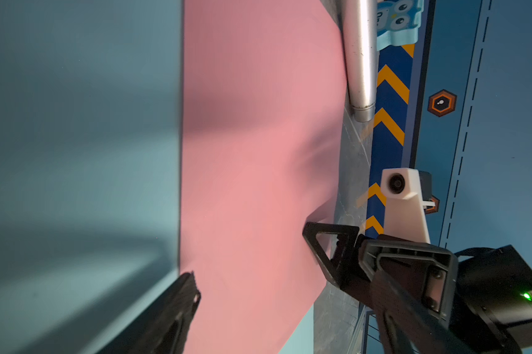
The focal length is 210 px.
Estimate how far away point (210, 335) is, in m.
0.127
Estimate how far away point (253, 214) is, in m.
0.143
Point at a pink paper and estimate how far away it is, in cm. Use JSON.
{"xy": [266, 71], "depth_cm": 13.5}
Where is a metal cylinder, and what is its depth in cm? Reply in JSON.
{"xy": [365, 44], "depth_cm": 21.5}
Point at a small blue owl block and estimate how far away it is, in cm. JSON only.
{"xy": [398, 15], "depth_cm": 22.8}
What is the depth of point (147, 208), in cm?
8.9
